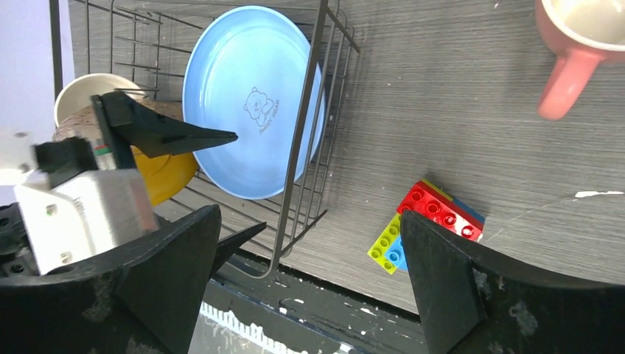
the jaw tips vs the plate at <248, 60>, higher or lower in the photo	lower
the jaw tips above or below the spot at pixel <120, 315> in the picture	above
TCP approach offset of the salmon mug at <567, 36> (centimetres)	7.2
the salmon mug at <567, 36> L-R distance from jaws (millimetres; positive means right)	+128
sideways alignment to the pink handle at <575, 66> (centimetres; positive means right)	+13.9
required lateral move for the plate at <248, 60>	left
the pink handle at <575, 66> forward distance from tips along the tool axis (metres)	0.068
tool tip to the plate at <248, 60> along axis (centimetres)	24.2
